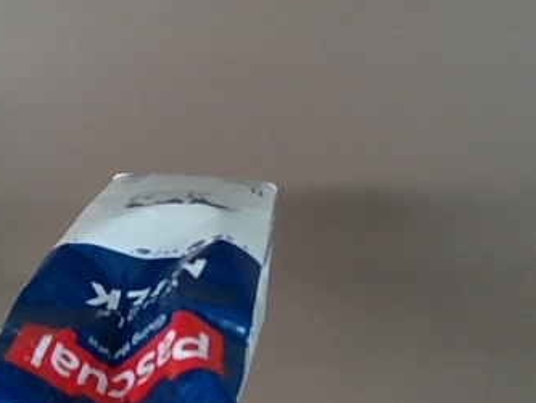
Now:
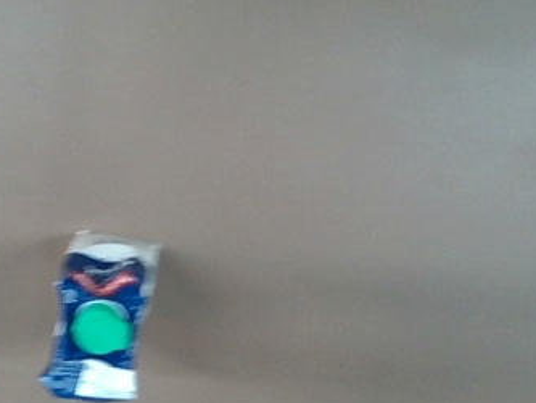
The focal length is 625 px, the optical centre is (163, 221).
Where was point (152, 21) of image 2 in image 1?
out of view
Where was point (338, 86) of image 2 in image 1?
out of view
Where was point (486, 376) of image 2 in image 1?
out of view
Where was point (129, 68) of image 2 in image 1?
out of view
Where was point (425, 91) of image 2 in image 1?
out of view
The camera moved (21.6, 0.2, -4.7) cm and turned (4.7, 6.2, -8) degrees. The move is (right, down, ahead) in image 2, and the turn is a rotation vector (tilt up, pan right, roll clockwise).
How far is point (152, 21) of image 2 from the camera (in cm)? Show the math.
Same point in image 1: out of view, so can't triangulate
Estimated depth: about 55.4 cm
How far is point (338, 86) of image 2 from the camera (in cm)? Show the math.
Same point in image 1: out of view, so can't triangulate
Estimated depth: about 56.3 cm
